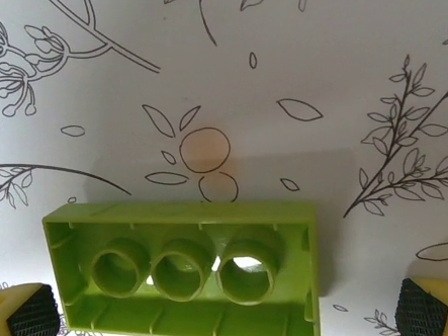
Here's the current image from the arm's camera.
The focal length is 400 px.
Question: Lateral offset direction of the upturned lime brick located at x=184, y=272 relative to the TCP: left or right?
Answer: Left.

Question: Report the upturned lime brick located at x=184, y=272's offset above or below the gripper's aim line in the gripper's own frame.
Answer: Up 0.1 in.

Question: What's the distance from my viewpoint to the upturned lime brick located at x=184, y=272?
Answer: 3.9 in.

